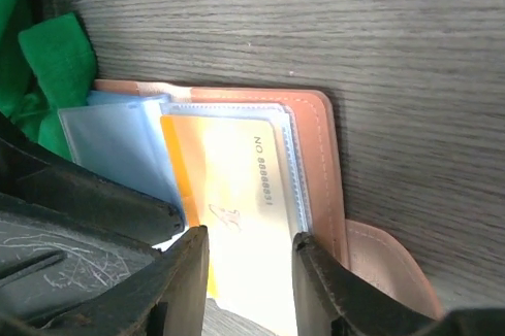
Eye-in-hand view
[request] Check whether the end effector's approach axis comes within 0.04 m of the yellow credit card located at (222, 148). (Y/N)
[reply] Y
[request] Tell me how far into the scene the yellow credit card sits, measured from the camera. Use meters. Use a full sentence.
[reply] The distance between the lens and the yellow credit card is 0.156 m.
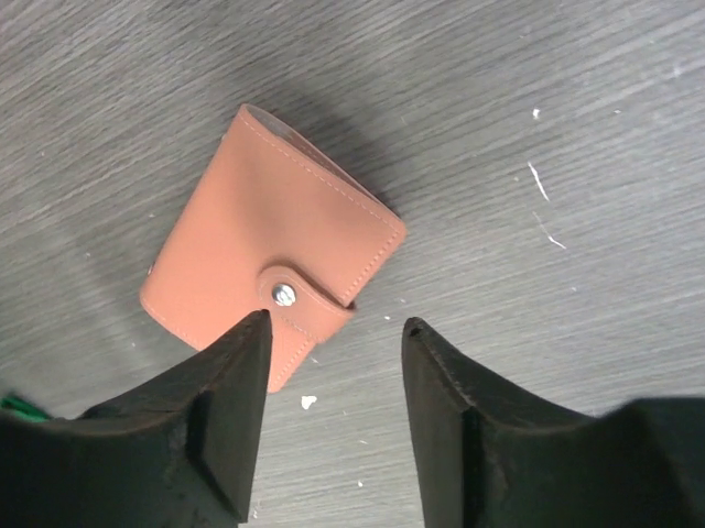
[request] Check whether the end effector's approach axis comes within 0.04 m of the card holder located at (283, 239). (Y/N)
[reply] Y
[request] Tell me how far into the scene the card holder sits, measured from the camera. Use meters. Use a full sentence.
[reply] The distance between the lens and the card holder is 0.183 m.
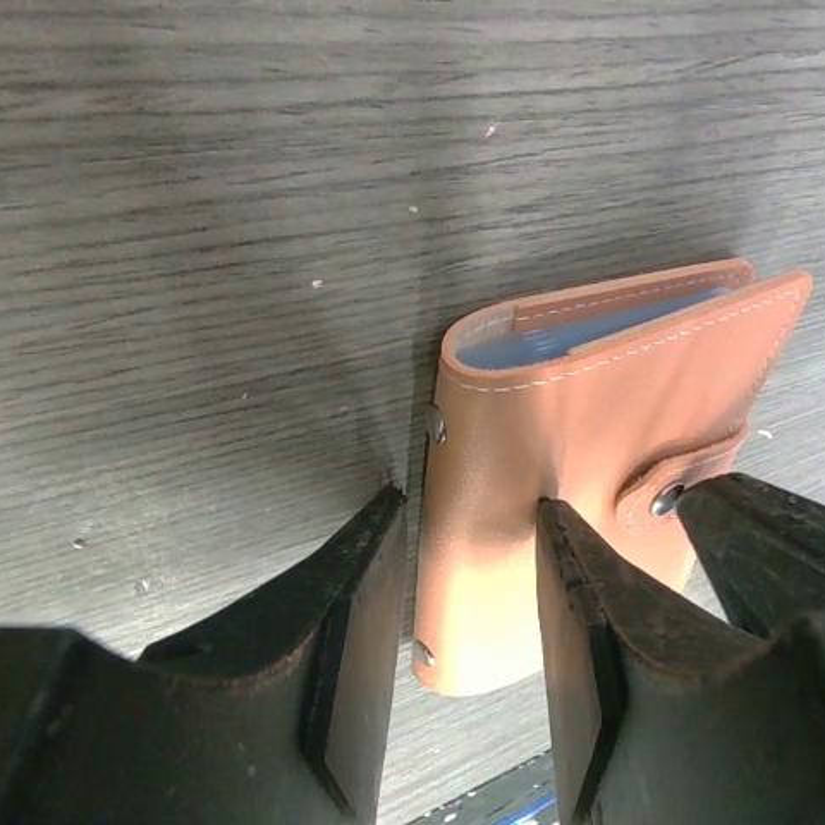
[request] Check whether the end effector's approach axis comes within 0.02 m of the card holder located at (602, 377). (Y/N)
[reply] N
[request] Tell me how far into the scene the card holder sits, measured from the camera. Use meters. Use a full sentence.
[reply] The distance between the lens and the card holder is 0.124 m.
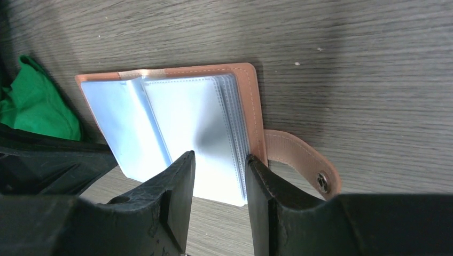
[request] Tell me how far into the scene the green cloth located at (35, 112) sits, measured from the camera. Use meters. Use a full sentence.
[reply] The distance between the lens and the green cloth is 0.237 m.
